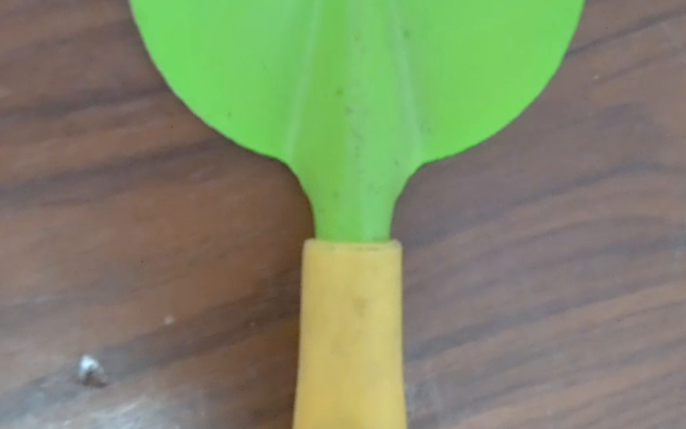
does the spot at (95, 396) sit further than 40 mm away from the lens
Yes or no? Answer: yes
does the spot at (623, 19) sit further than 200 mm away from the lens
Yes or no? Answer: no
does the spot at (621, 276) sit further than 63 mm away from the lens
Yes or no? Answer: yes
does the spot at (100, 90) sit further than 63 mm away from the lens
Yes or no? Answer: yes
